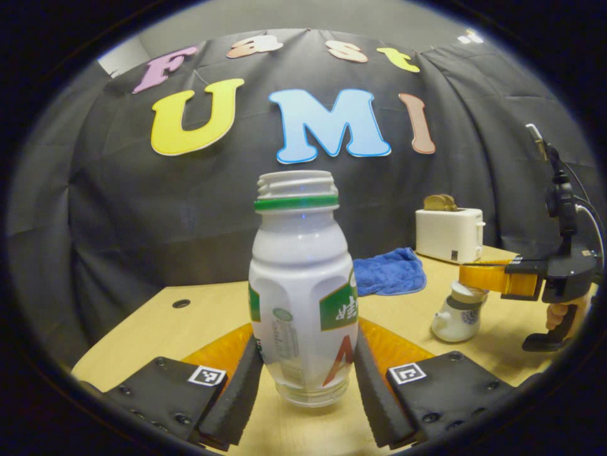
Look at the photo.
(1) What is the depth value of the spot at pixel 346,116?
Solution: about 528 mm
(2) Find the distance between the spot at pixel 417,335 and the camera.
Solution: about 241 mm
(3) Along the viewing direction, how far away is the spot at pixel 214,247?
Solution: about 543 mm
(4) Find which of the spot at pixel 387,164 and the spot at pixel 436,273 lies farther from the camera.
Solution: the spot at pixel 387,164
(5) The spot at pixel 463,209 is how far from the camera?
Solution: about 514 mm
